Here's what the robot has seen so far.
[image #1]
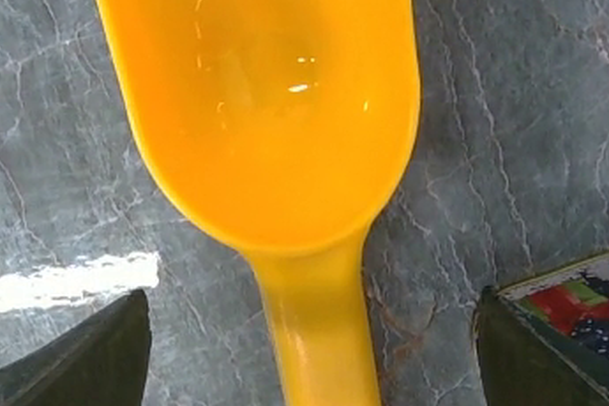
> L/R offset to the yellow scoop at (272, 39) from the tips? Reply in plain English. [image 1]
That's 0.9 cm left.
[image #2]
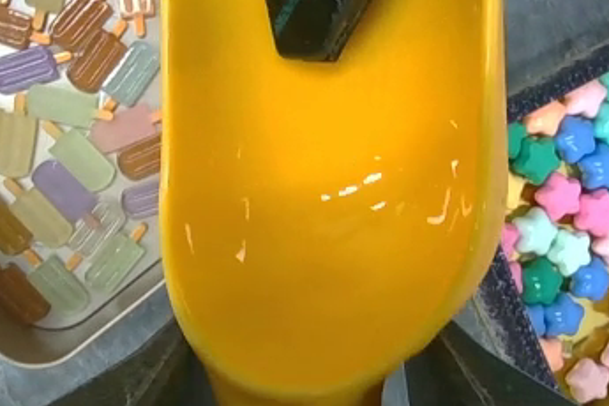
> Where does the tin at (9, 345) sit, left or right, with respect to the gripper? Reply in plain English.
Should be left.
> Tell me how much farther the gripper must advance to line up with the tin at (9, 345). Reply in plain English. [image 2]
Around 5.3 cm to go.
